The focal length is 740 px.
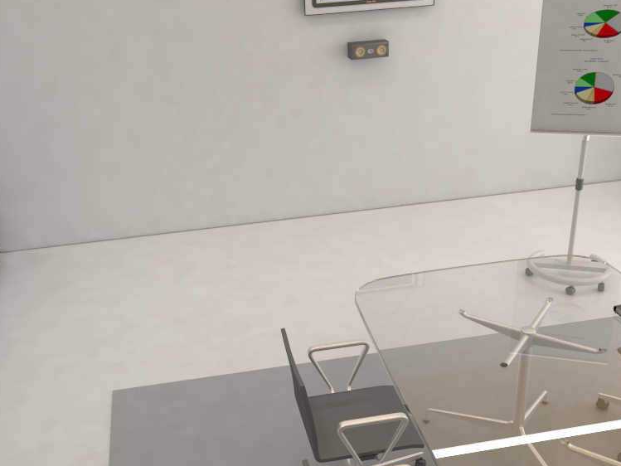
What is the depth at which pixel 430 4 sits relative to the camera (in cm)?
569

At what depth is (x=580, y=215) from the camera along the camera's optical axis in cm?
609

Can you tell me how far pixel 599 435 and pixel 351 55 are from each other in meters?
3.75

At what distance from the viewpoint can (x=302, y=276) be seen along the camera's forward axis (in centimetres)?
528

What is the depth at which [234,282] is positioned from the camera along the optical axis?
5.23 m

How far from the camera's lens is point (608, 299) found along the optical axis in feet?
11.3

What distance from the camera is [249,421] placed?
383 centimetres

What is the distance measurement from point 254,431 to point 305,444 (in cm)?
28

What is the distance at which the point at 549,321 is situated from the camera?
3.30m

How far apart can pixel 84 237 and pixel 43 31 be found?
1.64 m

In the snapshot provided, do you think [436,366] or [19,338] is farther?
[19,338]

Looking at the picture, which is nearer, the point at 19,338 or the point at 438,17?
the point at 19,338

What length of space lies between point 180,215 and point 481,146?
2.61m

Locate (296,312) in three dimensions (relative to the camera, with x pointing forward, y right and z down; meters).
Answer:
(4.83, -0.09, 0.52)

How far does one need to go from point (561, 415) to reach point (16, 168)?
4.41 metres

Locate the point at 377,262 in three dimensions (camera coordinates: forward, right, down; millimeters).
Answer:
(5443, 492, 217)

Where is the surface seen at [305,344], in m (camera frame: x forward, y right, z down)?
(4.48, -0.03, 0.68)

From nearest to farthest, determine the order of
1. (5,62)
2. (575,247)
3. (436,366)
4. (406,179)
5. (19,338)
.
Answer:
(436,366) → (19,338) → (5,62) → (575,247) → (406,179)

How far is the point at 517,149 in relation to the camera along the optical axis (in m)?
6.42

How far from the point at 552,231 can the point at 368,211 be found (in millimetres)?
1482

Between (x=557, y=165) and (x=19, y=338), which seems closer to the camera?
(x=19, y=338)

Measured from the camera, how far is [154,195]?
5.88m

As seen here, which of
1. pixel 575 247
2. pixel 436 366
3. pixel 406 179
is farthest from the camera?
pixel 406 179
